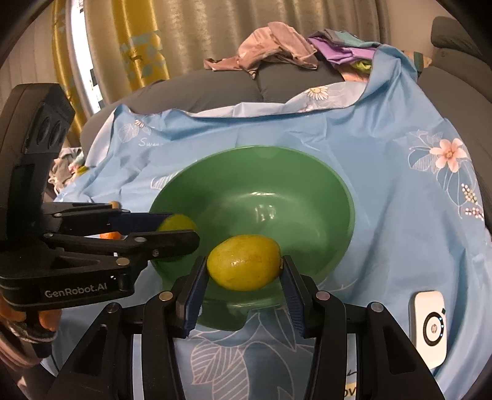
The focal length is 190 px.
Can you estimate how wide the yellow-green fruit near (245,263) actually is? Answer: 4.2 cm
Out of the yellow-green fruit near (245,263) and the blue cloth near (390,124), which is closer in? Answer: the yellow-green fruit
